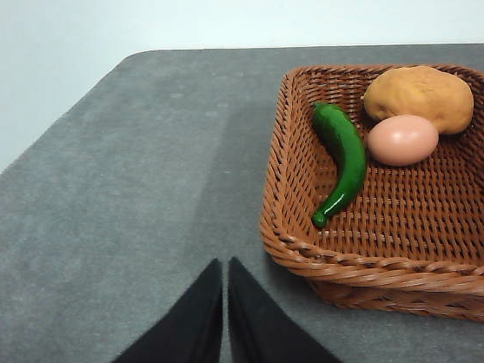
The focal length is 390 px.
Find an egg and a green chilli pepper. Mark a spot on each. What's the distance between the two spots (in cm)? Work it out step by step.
Egg: at (403, 140), depth ≈ 32.7 cm
Green chilli pepper: at (335, 130), depth ≈ 35.3 cm
Gap in the image plane ≈ 4.9 cm
Depth gap = 35.3 − 32.7 = 2.6 cm
Total distance = √(gap in the image plane² + depth gap²) = √(4.9² + 2.6²) = 5.5 cm
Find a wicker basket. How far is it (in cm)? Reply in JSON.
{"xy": [411, 247], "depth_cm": 27.1}
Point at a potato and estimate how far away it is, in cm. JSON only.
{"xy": [428, 92], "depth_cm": 35.1}
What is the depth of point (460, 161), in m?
0.350
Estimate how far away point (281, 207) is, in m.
0.235
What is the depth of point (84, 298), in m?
0.263
